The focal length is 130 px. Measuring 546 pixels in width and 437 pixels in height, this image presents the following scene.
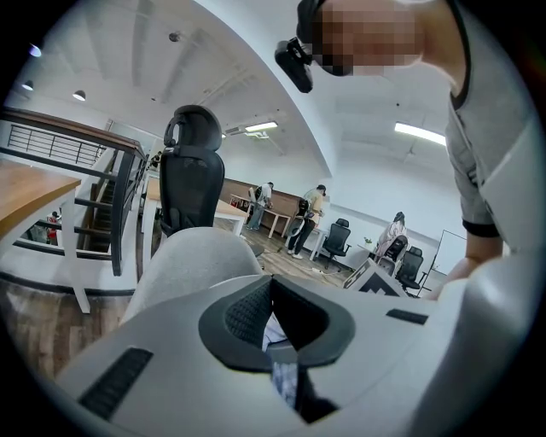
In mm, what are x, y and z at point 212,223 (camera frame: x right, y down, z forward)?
(-203, 28, 417)

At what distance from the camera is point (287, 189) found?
3805 millimetres

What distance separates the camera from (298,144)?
369.1 cm

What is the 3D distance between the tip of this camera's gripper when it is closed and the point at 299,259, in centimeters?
255.3

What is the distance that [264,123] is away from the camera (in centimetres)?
275.4

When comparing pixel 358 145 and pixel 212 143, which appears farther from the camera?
pixel 358 145

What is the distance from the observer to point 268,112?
282.4cm

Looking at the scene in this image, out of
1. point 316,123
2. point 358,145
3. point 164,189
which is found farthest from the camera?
point 358,145

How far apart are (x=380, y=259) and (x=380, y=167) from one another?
2262 mm

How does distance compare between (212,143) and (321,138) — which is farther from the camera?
(321,138)

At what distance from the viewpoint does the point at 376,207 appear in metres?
2.49

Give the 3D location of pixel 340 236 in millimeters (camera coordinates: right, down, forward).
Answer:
(1619, 509, 2752)

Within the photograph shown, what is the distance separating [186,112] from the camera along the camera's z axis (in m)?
0.33

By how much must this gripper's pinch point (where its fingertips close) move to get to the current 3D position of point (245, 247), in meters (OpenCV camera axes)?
(-0.088, 0.045, 0.274)

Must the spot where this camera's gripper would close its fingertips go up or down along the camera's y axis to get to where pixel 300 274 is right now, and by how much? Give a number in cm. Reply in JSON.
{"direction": "down", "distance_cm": 86.0}

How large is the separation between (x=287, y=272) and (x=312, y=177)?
2632mm

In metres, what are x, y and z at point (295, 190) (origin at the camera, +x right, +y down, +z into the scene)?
(0.709, -0.706, 3.649)

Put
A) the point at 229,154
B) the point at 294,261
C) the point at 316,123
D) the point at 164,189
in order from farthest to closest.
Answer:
1. the point at 229,154
2. the point at 294,261
3. the point at 316,123
4. the point at 164,189

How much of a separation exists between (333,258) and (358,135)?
3074 mm

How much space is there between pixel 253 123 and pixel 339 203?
3.46 m

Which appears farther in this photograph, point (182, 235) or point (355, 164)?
point (355, 164)

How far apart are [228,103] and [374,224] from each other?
16.173 feet

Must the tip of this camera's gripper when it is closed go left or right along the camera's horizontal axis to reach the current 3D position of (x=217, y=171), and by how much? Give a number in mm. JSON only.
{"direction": "left", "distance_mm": 165}

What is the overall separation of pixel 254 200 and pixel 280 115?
226.3 cm

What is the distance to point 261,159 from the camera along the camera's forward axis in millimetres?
4439

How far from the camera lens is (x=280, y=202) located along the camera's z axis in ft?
12.96

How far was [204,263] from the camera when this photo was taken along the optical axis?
280 mm
